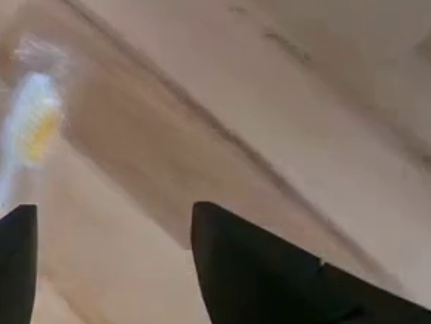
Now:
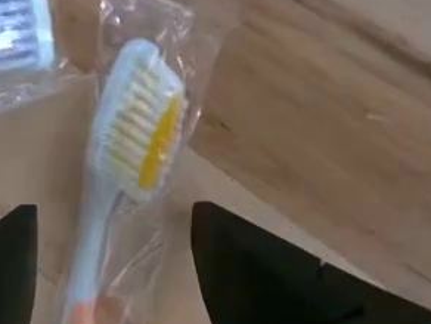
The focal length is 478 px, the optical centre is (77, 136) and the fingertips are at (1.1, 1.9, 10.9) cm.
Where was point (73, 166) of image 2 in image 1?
out of view
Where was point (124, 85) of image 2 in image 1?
[26, 98]
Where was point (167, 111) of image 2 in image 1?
[51, 116]
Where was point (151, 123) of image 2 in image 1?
[38, 122]
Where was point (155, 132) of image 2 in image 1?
[43, 128]
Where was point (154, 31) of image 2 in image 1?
[48, 69]
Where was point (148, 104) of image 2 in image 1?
[38, 111]
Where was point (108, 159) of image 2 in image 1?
[12, 140]
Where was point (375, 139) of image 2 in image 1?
[172, 146]
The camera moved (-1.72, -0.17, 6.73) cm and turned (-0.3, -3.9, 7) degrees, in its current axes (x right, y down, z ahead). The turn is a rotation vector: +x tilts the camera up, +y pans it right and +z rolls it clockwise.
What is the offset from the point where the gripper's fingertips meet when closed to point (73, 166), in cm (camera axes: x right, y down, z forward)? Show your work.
In image 1: out of view, so can't triangulate
Estimated depth ≈ 11.2 cm
Right of the camera = (x − centre x) × depth ÷ focal length = (73 − 77) × 11.2 ÷ 478 = -0.1 cm
Down from the camera = (y − centre y) × depth ÷ focal length = (166 − 136) × 11.2 ÷ 478 = 0.7 cm
From the fingertips = (right, down, depth) − fingertips = (-0.1, 0.7, 11.2) − (1.1, 1.9, 10.9) = (-1.2, -1.2, 0.3) cm
Between the fingers? maybe
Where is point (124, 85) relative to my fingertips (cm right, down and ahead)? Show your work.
In image 1: (26, 98)
Lens distortion: small
Corrected for the turn = (26, 98) rotated by (0.3, 3.9, -7) degrees = (54, 100)
Shift in x = 54 − 124 = -70 px
Pixels from centre = 54 − 77 = -23 px
Depth = (focal length × move right − pixels from centre × move ahead) ÷ shift = (478 × (-1.72) − (-23) × 6.73) ÷ (-70) = (-822.16 − (-154.79)) ÷ (-70) = -667.37 ÷ (-70) = 9.5 cm
Right of the camera = (x − centre x) × depth ÷ focal length = (124 − 77) × 9.5 ÷ 478 = 0.9 cm
Down from the camera = (y − centre y) × depth ÷ focal length = (85 − 136) × 9.5 ÷ 478 = -1.0 cm
From the fingertips = (right, down, depth) − fingertips = (0.9, -1.0, 9.5) − (1.1, 1.9, 10.9) = (-0.2, -2.9, -1.4) cm
Between the fingers? no
